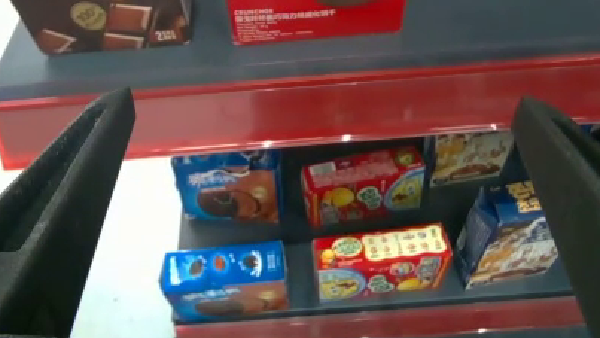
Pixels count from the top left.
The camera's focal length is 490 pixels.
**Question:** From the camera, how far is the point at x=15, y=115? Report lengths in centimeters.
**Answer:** That's 25.7 cm.

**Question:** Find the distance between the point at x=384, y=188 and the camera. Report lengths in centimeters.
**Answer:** About 60.3 cm from the camera.

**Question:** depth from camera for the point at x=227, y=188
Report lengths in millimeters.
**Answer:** 607 mm, roughly.

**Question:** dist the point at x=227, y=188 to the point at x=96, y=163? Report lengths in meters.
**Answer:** That's roughly 0.506 m.

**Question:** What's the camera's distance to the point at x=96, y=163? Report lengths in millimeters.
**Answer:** Depth: 104 mm.

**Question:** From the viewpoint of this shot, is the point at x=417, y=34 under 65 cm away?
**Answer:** Yes

